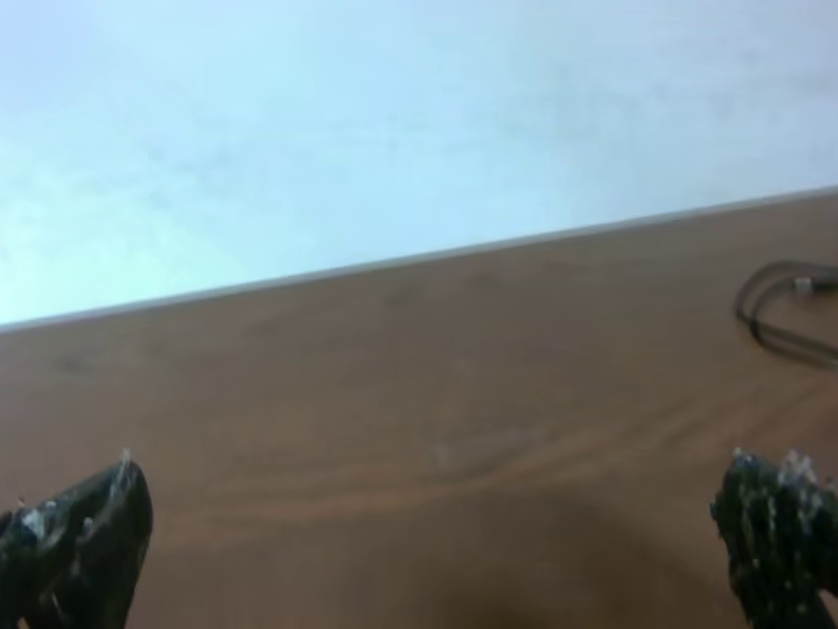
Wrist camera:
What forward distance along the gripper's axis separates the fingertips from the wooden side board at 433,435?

260 millimeters

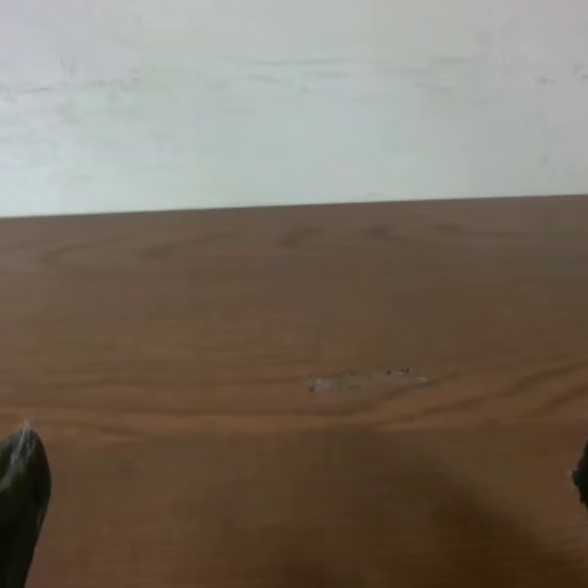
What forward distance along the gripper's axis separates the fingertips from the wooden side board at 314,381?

232 millimeters

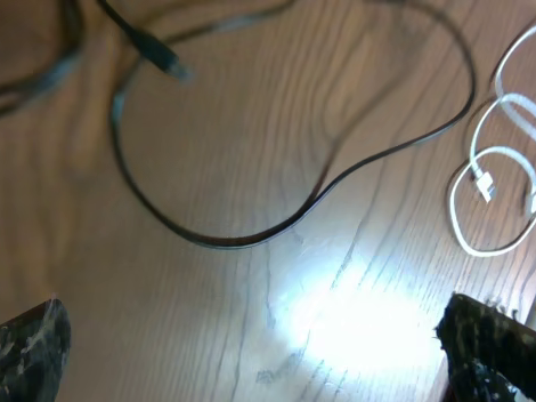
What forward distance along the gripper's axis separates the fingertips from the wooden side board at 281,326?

177 millimeters

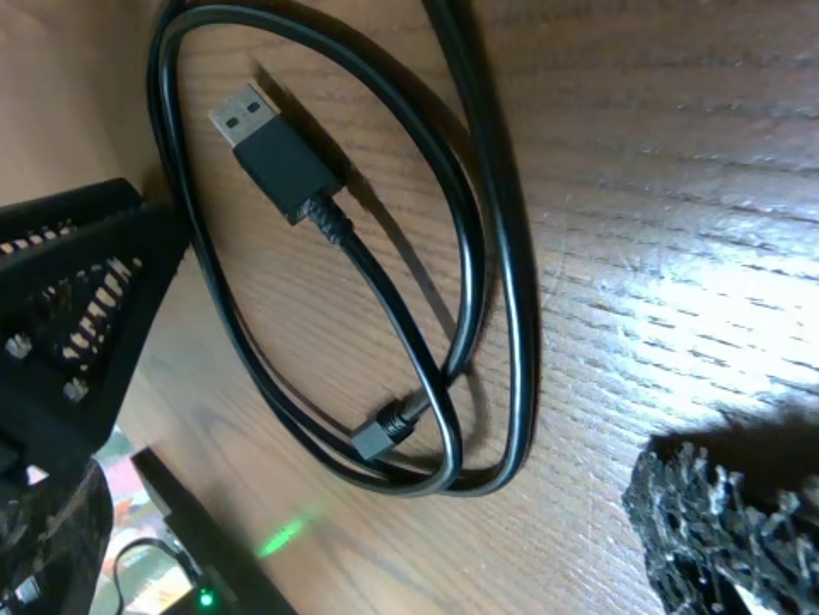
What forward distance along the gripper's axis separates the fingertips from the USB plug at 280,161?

44 millimeters

